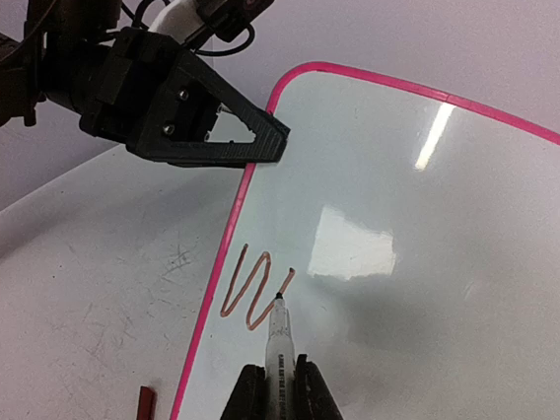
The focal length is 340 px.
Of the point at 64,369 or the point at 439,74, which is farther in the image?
the point at 439,74

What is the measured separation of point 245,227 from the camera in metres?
0.190

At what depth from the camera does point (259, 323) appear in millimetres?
185

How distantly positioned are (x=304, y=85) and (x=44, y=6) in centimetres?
18.7

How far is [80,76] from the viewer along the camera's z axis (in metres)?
0.192

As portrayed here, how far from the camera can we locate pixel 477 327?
5.71 inches

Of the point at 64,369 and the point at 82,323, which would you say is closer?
the point at 64,369

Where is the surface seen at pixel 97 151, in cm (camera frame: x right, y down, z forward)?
(-38.3, -12.3, 63.6)

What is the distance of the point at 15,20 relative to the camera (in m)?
0.383

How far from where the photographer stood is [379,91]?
0.166m

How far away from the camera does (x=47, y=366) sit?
27.9 centimetres

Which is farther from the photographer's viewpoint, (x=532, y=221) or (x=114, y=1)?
(x=114, y=1)

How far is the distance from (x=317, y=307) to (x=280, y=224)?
0.160 feet

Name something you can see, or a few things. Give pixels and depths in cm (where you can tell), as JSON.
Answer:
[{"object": "reddish-brown zigzag stroke", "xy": [258, 287], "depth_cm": 18.6}, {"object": "clear marker", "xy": [279, 340]}]

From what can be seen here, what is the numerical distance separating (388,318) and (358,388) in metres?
0.044

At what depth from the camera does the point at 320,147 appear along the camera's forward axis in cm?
17.7

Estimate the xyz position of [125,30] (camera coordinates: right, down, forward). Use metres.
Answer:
(-0.085, -0.099, 0.157)
